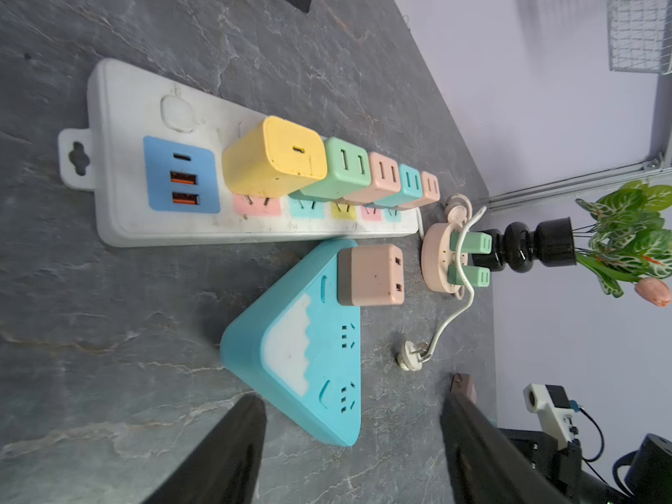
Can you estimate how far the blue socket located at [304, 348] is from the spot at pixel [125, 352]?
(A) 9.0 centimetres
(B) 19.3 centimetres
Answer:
(A) 9.0 centimetres
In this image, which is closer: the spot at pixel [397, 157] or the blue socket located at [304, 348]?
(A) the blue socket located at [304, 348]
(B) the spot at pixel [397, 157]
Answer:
(A) the blue socket located at [304, 348]
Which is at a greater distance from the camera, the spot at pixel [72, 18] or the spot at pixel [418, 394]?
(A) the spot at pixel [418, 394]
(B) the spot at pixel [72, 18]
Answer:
(A) the spot at pixel [418, 394]
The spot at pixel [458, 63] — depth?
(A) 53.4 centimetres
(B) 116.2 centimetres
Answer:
(A) 53.4 centimetres
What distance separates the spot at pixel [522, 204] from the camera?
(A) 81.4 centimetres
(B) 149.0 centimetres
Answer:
(A) 81.4 centimetres
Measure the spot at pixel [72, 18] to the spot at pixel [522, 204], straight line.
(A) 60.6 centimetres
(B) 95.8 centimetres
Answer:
(B) 95.8 centimetres
